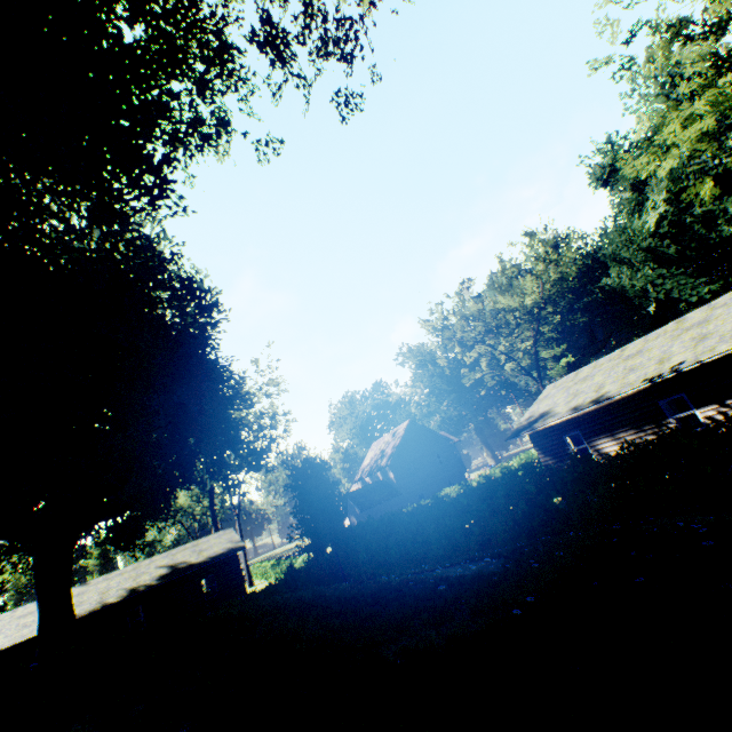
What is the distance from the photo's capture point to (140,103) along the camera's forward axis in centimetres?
1445

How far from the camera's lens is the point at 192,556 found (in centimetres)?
3059

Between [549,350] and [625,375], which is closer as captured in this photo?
[625,375]

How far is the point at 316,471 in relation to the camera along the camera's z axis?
23.5m

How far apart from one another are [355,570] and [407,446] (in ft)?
81.0

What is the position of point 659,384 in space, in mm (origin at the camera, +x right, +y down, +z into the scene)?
(12700, 817, 15844)

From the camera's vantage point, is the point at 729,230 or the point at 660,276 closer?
the point at 729,230

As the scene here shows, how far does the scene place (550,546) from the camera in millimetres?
5121

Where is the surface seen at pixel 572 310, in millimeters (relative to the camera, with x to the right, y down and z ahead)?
(35183, -9454, 62375)

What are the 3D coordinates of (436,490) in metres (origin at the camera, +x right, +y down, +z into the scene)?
(8.68, 15.32, 45.19)

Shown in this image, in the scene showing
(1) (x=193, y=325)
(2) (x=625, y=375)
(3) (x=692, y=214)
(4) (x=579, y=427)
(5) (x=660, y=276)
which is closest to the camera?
(2) (x=625, y=375)

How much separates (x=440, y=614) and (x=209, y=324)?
23325 millimetres

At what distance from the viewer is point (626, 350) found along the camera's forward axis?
2044 cm

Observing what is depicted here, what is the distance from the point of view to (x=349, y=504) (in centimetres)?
4353

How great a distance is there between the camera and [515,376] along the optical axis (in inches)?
1656

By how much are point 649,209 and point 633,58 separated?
3246 cm

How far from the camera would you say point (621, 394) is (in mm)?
16000

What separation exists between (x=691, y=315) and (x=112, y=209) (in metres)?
26.6

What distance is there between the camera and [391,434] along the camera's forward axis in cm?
5059

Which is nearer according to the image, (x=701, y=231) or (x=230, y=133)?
(x=230, y=133)

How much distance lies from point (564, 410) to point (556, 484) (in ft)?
33.0

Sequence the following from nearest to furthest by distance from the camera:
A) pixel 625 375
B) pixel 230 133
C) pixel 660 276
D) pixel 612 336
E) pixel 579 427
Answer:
pixel 230 133, pixel 625 375, pixel 579 427, pixel 660 276, pixel 612 336

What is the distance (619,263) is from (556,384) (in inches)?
1413
